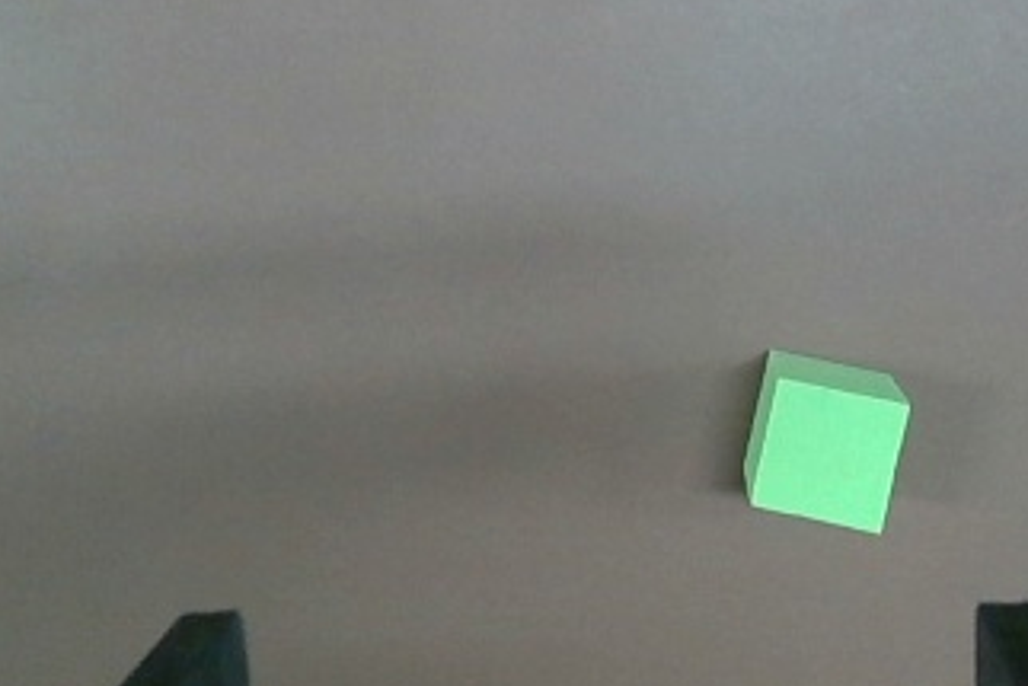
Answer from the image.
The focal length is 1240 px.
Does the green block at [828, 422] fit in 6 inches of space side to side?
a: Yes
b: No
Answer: a: Yes
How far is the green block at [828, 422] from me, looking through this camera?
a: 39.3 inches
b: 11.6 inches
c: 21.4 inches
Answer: c: 21.4 inches
